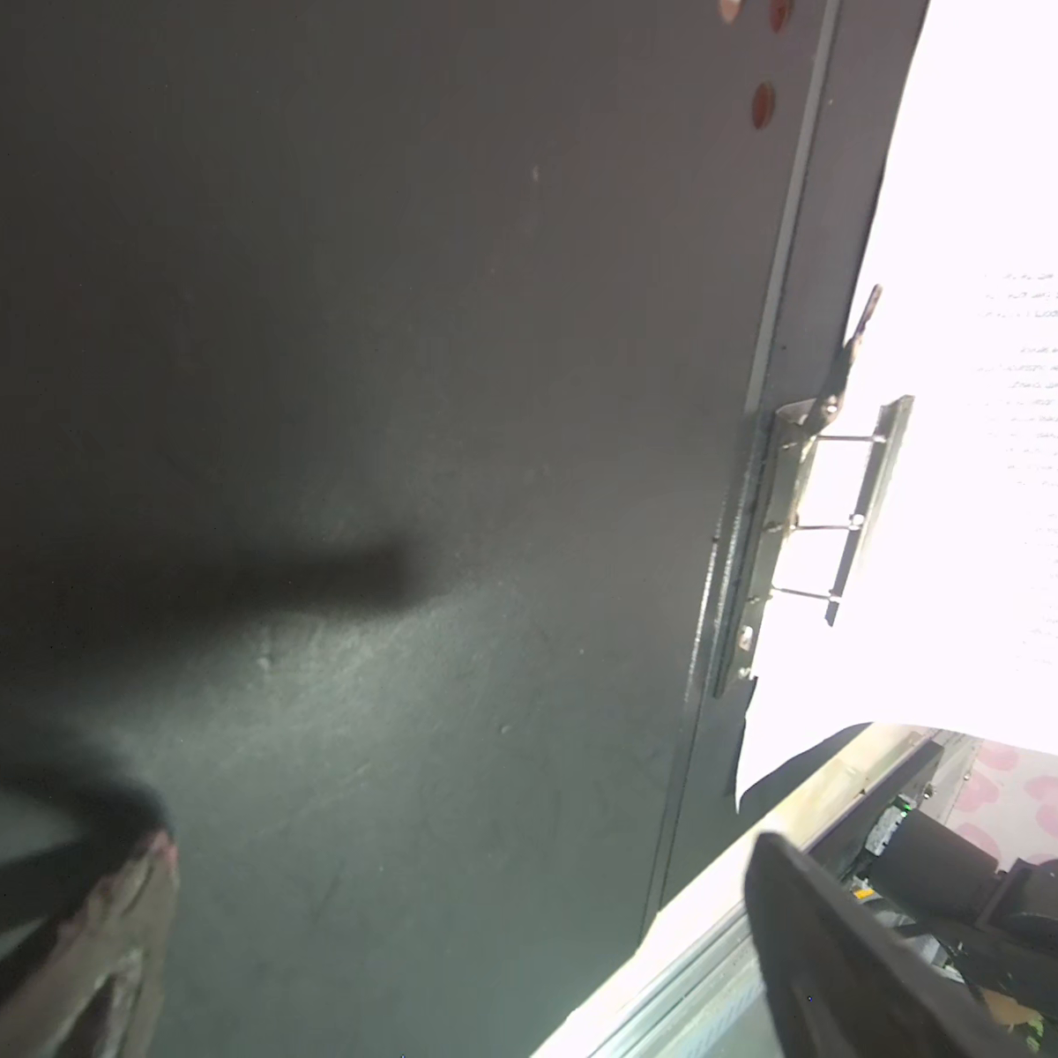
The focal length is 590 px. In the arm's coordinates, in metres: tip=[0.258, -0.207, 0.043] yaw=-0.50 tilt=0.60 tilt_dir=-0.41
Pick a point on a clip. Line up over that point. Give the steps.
Clip: at (812, 514)
Spot straight below the gripper: (360, 742)
Error right in the image ≈ 0.172 m
Error up in the image ≈ 0.006 m
Image right, in the arm's axes = (cos(yaw), sin(yaw)) = (cos(-0.50), sin(-0.50)) = (0.878, -0.479)
Image up, in the arm's axes = (-sin(yaw), cos(yaw)) = (0.479, 0.878)
Move = error right · image right + error up · image up = 0.172 · (0.878, -0.479) + 0.006 · (0.479, 0.878) = (0.154, -0.077) m
Target = tip + move = (0.258, -0.207) + (0.154, -0.077) = (0.412, -0.284) m
Distance to move = √(0.154² + (-0.077)²) = 0.172 m
Lined up already (within 0.02 m)? 0.172 ≥ 0.02, so no
